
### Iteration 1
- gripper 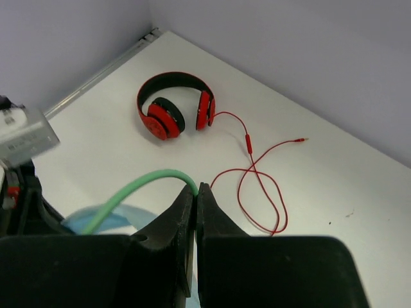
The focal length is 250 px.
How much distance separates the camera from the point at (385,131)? Approx. 21.7 in
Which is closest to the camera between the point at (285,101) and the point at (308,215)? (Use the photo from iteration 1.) The point at (308,215)

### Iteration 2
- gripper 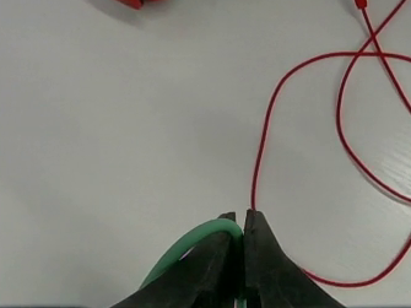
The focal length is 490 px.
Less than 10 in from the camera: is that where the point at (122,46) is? No
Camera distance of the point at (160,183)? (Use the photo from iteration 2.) Approx. 16.2 in
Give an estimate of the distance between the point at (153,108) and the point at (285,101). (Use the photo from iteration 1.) Approx. 12.9 in
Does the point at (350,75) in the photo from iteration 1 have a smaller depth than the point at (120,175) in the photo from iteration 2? No
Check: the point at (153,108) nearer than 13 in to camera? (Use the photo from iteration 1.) No
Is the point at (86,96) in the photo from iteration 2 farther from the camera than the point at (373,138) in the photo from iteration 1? No
